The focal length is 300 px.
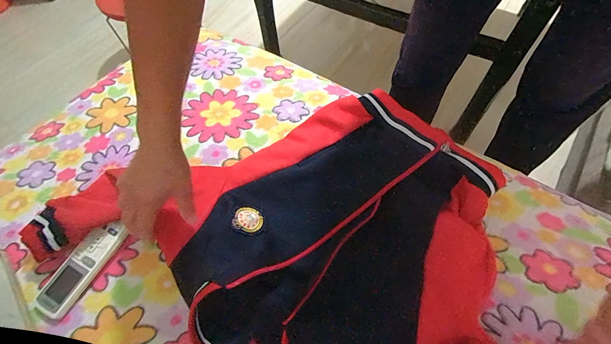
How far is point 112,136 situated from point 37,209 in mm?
165

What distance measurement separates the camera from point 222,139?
0.55 m

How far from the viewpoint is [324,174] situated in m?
0.49

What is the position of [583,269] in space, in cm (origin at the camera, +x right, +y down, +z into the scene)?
(37.4, 13.1, 40.6)

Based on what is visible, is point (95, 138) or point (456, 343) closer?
point (456, 343)

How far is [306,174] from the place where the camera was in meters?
0.49

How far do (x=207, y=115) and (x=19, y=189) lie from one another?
0.34 meters

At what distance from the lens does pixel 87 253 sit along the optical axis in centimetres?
42.5

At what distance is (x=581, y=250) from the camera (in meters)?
0.41

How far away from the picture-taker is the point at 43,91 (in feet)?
4.03

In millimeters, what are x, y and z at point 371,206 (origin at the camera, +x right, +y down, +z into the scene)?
(96, 50, 438)

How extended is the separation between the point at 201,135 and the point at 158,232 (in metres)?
0.22

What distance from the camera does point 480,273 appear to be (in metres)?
0.37

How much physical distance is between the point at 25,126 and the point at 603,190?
181.0 cm

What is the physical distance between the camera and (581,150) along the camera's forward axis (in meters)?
0.81

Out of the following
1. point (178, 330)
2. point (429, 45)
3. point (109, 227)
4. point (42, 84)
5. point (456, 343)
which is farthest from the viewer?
point (42, 84)

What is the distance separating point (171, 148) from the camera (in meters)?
0.35

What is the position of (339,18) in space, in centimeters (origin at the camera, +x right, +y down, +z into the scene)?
(15.6, -70.4, 139.1)

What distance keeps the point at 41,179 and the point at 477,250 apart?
692 millimetres

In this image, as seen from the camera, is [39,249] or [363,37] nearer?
[39,249]

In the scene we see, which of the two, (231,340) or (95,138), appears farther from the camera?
(95,138)

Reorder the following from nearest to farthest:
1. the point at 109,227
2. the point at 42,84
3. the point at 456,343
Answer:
the point at 456,343 → the point at 109,227 → the point at 42,84

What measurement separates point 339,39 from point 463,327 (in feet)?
4.22
